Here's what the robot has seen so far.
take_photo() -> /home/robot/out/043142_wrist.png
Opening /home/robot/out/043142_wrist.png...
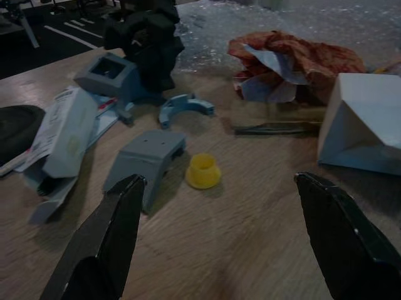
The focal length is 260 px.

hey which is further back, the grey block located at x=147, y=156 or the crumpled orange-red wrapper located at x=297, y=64 the crumpled orange-red wrapper
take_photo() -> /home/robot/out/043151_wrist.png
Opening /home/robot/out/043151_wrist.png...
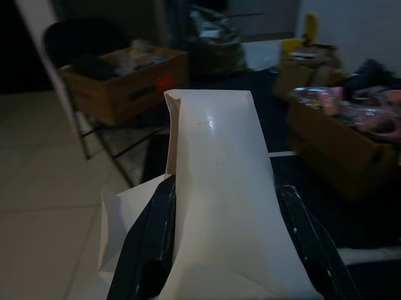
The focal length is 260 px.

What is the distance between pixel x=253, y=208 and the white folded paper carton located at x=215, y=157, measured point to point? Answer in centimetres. approximately 1.9cm
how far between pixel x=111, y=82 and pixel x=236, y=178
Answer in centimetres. approximately 89.0cm
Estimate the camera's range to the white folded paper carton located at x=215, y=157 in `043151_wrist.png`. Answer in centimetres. approximately 7.7cm
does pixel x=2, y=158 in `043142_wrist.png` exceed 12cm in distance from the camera yes
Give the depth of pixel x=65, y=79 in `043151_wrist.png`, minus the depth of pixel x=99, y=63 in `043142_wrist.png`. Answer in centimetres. 67.0cm
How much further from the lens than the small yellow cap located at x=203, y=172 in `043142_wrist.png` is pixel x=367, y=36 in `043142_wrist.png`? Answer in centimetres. approximately 4.6cm
